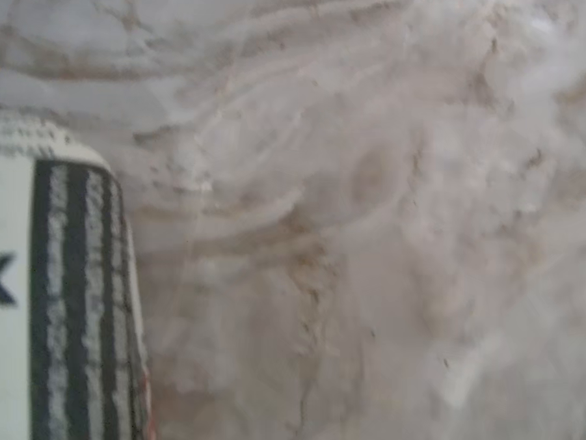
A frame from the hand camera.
### Work out how far point [547, 291] is from point [352, 57].
A. 48 millimetres
B. 157 millimetres
C. 87 millimetres
D. 284 millimetres
C

### between point [547, 291] and point [153, 56] which is further from camera
A. point [153, 56]
B. point [547, 291]
A

### Is point [433, 23] farther from the camera than point [532, 401], or is it the other way around?
A. point [532, 401]
B. point [433, 23]
B

### Give the depth of point [56, 8] relative to the camera.
A. 141 millimetres
B. 99 millimetres
C. 70 millimetres
A

